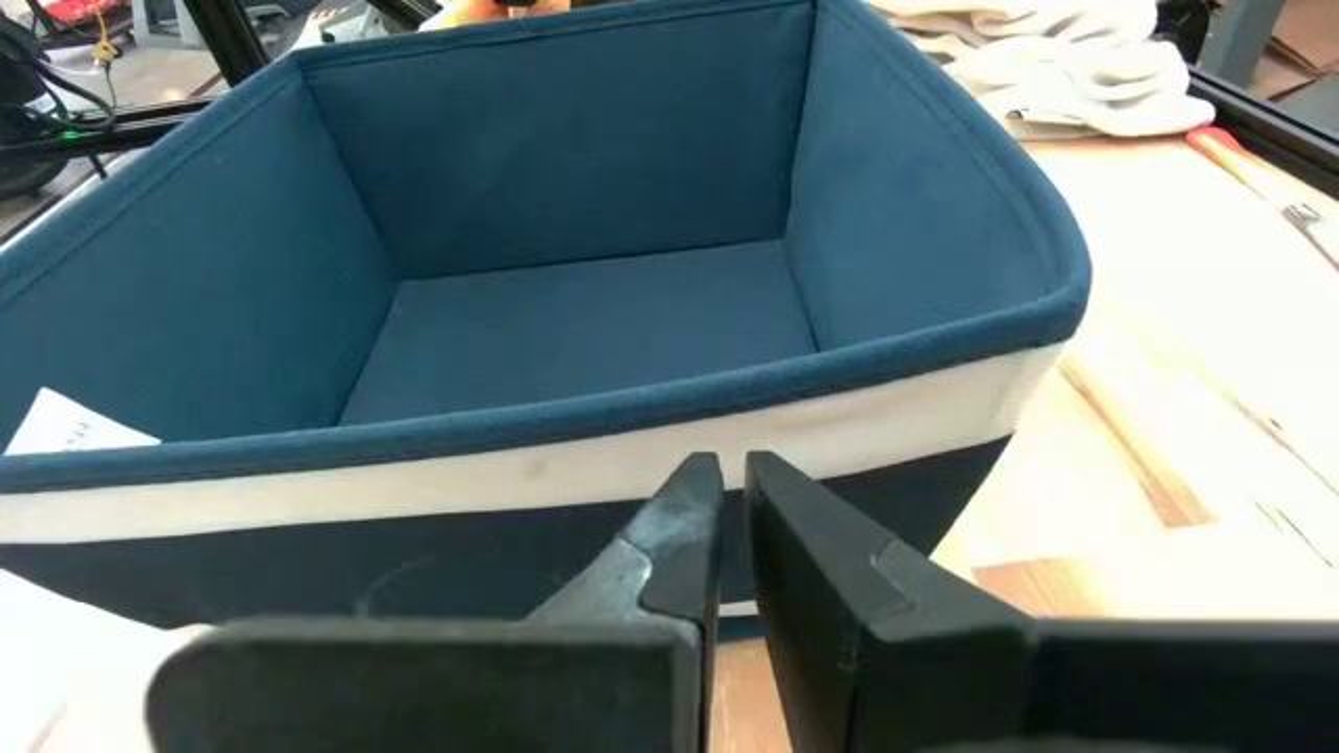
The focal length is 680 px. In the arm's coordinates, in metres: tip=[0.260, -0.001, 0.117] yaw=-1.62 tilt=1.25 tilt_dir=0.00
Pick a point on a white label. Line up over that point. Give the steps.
White label: at (63, 427)
Going straight down, the gripper lands: below the picture
Gap right in the picture ≈ -0.194 m
Gap up in the picture ≈ 0.070 m
Picture right, in the arm's axes = (cos(yaw), sin(yaw)) = (cos(-1.62), sin(-1.62)) = (-0.049, -0.999)
Picture up, in the arm's axes = (-sin(yaw), cos(yaw)) = (0.999, -0.049)
Move = gap right × picture right + gap up × picture up = -0.194 × (-0.049, -0.999) + 0.070 × (0.999, -0.049) = (0.079, 0.190) m
Target = tip + move = (0.260, -0.001) + (0.079, 0.190) = (0.339, 0.189) m
Distance to move = √(0.079² + 0.190²) = 0.206 m
Already lined up (within 0.02 m)? 0.206 ≥ 0.02, so no
